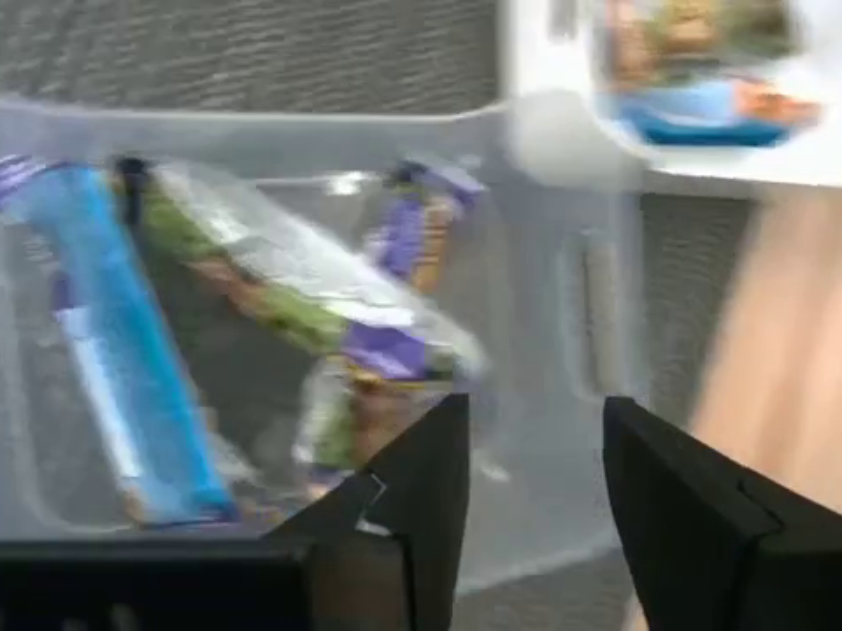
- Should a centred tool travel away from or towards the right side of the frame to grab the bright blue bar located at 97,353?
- Away from
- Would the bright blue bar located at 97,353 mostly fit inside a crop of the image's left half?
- Yes
